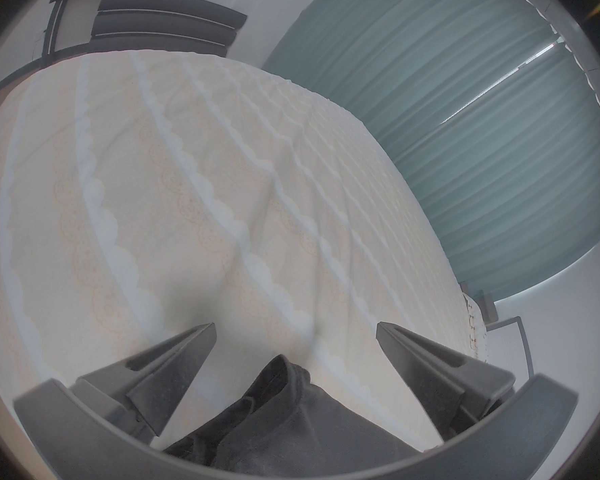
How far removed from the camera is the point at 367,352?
0.17 m

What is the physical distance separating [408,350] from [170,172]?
18.9 cm

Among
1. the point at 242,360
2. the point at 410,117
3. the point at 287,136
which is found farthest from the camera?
the point at 410,117

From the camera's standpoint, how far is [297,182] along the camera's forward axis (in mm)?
210

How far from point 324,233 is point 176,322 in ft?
0.54

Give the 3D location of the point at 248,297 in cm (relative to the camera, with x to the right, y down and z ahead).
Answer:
(-3.6, 4.0, 11.6)

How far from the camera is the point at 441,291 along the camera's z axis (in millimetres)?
516

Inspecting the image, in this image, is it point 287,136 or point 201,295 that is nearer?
point 201,295

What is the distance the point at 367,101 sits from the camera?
113.2cm

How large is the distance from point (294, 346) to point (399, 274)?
10.16 inches

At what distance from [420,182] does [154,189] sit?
1.57m

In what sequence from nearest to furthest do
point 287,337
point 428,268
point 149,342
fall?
point 149,342, point 287,337, point 428,268

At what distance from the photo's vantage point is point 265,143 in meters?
0.21

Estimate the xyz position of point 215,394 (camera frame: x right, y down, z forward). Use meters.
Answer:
(-0.049, 0.091, 0.076)

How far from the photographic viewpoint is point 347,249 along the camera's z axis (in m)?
0.22

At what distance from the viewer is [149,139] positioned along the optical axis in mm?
108

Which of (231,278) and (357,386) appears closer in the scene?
(231,278)

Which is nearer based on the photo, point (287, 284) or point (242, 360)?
point (242, 360)

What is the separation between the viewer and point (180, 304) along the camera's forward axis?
0.09m

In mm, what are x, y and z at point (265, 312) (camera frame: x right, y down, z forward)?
(-25, 52, 119)

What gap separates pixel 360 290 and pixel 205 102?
0.30m

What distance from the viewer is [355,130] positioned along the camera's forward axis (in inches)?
25.54

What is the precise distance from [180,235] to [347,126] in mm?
700
